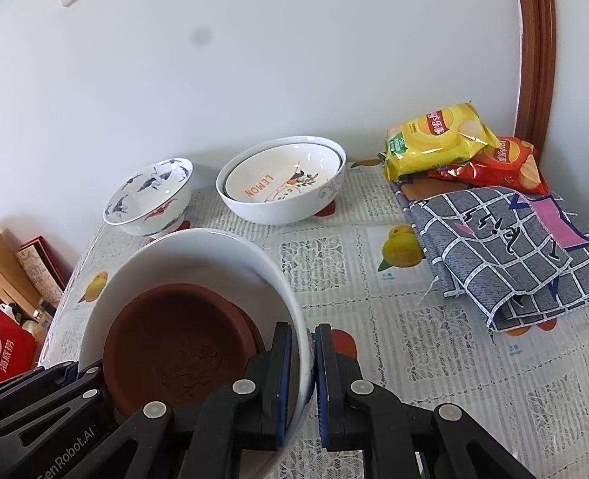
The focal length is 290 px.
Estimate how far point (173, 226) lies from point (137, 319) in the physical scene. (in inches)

~14.9 in

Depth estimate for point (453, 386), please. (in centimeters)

~21.1 cm

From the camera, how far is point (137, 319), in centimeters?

~11.5 cm

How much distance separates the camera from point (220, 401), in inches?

~2.7 in

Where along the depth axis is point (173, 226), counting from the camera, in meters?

~0.463 m

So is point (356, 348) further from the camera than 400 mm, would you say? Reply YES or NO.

NO

